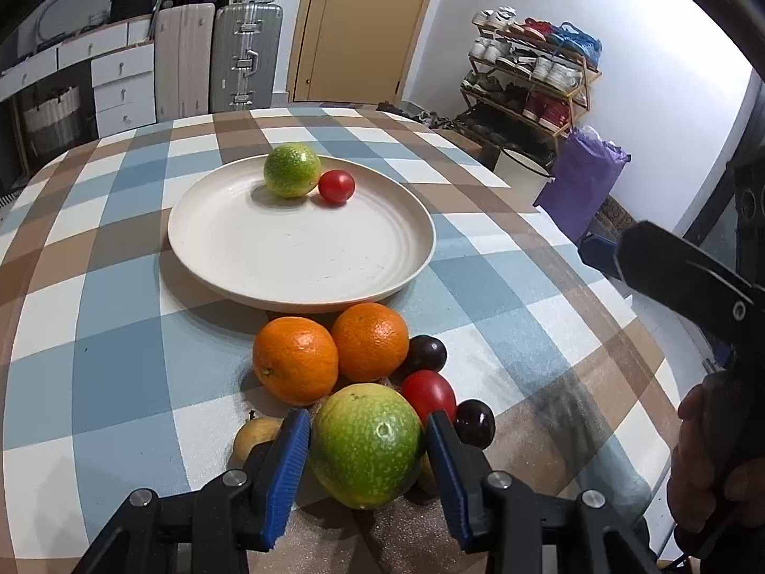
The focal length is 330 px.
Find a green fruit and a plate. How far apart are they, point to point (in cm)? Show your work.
Green fruit: pixel (366, 451), depth: about 10.4 cm
Plate: pixel (304, 254), depth: about 26.1 cm
Offset across the image: about 11.6 cm
Depth offset = 26.1 - 10.4 = 15.7 cm
Straight-line distance = sqrt(offset across the image^2 + depth offset^2) = sqrt(11.6^2 + 15.7^2) = 19.5 cm
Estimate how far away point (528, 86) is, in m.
1.352
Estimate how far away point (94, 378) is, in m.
0.158
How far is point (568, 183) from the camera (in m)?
1.271
